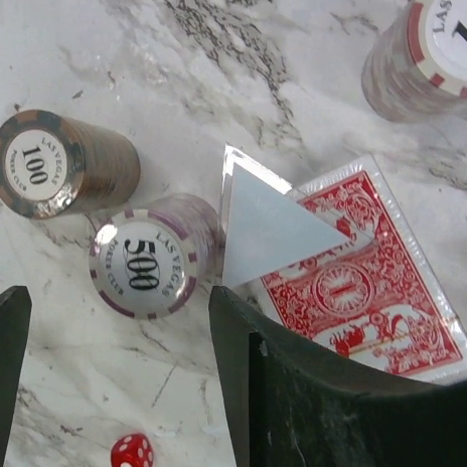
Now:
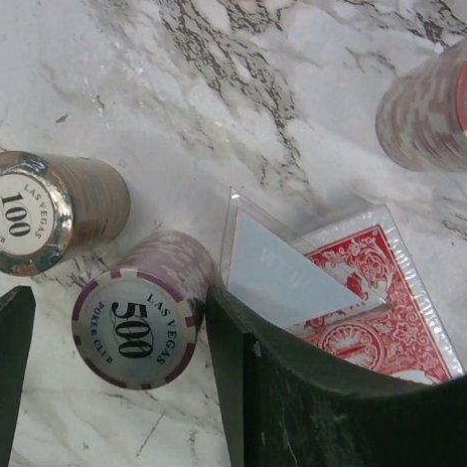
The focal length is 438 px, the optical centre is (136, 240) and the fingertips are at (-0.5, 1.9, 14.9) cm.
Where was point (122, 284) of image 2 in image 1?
[134, 223]
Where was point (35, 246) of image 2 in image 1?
[52, 191]
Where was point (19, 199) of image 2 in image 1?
[38, 151]
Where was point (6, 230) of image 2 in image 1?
[27, 180]
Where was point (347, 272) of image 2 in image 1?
[337, 215]
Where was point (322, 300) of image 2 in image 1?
[314, 242]
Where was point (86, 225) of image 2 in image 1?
[96, 179]
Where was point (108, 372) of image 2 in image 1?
[118, 303]
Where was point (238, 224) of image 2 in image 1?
[234, 177]
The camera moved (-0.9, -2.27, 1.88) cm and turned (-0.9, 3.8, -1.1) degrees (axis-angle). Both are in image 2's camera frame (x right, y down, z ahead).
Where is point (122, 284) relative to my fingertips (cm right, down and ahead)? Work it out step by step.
Match in image 1: (134, 223)
Lens distortion: small
Corrected for the turn = (134, 223) rotated by (0.9, -3.8, 1.1) degrees = (105, 216)
Shift in y = 216 - 284 = -68 px
Pixels from centre = 216 - 240 = -24 px
Depth = (focal length * move down - pixels from centre * move ahead) / shift = (438 * (-2.27) - (-24) * 1.88) / (-68) = (-994.26 - (-45.12)) / (-68) = -949.14 / (-68) = 14.0 cm
Right of the camera = (x - centre x) * depth / focal length = (122 - 136) * 14.0 / 438 = -0.4 cm
Down from the camera = (y - centre y) * depth / focal length = (284 - 240) * 14.0 / 438 = 1.4 cm
Offset = (right, down, depth) - fingertips = (-0.4, 1.4, 14.0) - (-0.5, 1.9, 14.9) = (0.1, -0.5, -0.9) cm
Between the fingers? maybe
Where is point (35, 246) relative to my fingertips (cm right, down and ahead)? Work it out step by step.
Match in image 1: (52, 191)
Lens distortion: small
Corrected for the turn = (52, 191) rotated by (0.9, -3.8, 1.1) degrees = (22, 181)
Shift in y = 181 - 246 = -65 px
Pixels from centre = 181 - 240 = -59 px
Depth = (focal length * move down - pixels from centre * move ahead) / shift = (438 * (-2.27) - (-59) * 1.88) / (-65) = (-994.26 - (-110.92)) / (-65) = -883.34 / (-65) = 13.6 cm
Right of the camera = (x - centre x) * depth / focal length = (35 - 136) * 13.6 / 438 = -3.1 cm
Down from the camera = (y - centre y) * depth / focal length = (246 - 240) * 13.6 / 438 = 0.2 cm
Offset = (right, down, depth) - fingertips = (-3.1, 0.2, 13.6) - (-0.5, 1.9, 14.9) = (-2.6, -1.7, -1.3) cm
Between the fingers? no
